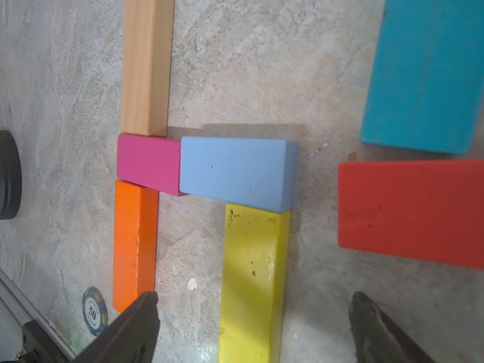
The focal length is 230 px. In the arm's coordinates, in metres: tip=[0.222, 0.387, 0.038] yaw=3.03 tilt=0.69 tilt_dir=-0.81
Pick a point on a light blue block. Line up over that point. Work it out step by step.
Light blue block: at (236, 172)
Going straight down, the gripper lands at: (263, 290)
Gap right in the picture ≈ -0.014 m
Gap up in the picture ≈ 0.049 m
Picture right, in the arm's axes = (cos(yaw), sin(yaw)) = (cos(3.03), sin(3.03)) = (-0.994, 0.111)
Picture up, in the arm's axes = (-sin(yaw), cos(yaw)) = (-0.111, -0.994)
Move = gap right * picture right + gap up * picture up = -0.014 * (-0.994, 0.111) + 0.049 * (-0.111, -0.994) = (0.008, -0.050) m
Target = tip + move = (0.222, 0.387) + (0.008, -0.050) = (0.230, 0.337) m
Distance to move = sqrt(0.008^2 + (-0.050)^2) = 0.051 m
Already lined up (within 0.02 m)? 0.051 >= 0.02, so no
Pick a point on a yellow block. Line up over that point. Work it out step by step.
Yellow block: at (253, 279)
Going straight down, the gripper lands at: (263, 290)
Gap right in the picture ≈ -0.006 m
Gap up in the picture ≈ 0.003 m
Picture right, in the arm's axes = (cos(yaw), sin(yaw)) = (cos(3.03), sin(3.03)) = (-0.994, 0.111)
Picture up, in the arm's axes = (-sin(yaw), cos(yaw)) = (-0.111, -0.994)
Move = gap right * picture right + gap up * picture up = -0.006 * (-0.994, 0.111) + 0.003 * (-0.111, -0.994) = (0.006, -0.004) m
Target = tip + move = (0.222, 0.387) + (0.006, -0.004) = (0.228, 0.383) m
Distance to move = sqrt(0.006^2 + (-0.004)^2) = 0.007 m
Already lined up (within 0.02 m)? 0.007 < 0.02, so yes
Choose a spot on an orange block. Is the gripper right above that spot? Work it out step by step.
Orange block: at (135, 240)
Going straight down, the gripper lands at: (263, 290)
Gap right in the picture ≈ -0.095 m
Gap up in the picture ≈ 0.004 m
Picture right, in the arm's axes = (cos(yaw), sin(yaw)) = (cos(3.03), sin(3.03)) = (-0.994, 0.111)
Picture up, in the arm's axes = (-sin(yaw), cos(yaw)) = (-0.111, -0.994)
Move = gap right * picture right + gap up * picture up = -0.095 * (-0.994, 0.111) + 0.004 * (-0.111, -0.994) = (0.094, -0.015) m
Target = tip + move = (0.222, 0.387) + (0.094, -0.015) = (0.316, 0.372) m
Distance to move = sqrt(0.094^2 + (-0.015)^2) = 0.095 m
Lined up (within 0.02 m)? 0.095 >= 0.02, so no
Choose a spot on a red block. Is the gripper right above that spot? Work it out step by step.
Red block: at (461, 215)
Going straight down, the gripper lands at: (263, 290)
Gap right in the picture ≈ 0.065 m
Gap up in the picture ≈ 0.039 m
Picture right, in the arm's axes = (cos(yaw), sin(yaw)) = (cos(3.03), sin(3.03)) = (-0.994, 0.111)
Picture up, in the arm's axes = (-sin(yaw), cos(yaw)) = (-0.111, -0.994)
Move = gap right * picture right + gap up * picture up = 0.065 * (-0.994, 0.111) + 0.039 * (-0.111, -0.994) = (-0.069, -0.032) m
Target = tip + move = (0.222, 0.387) + (-0.069, -0.032) = (0.153, 0.355) m
Distance to move = sqrt((-0.069)^2 + (-0.032)^2) = 0.076 m
Lined up (within 0.02 m)? 0.076 >= 0.02, so no
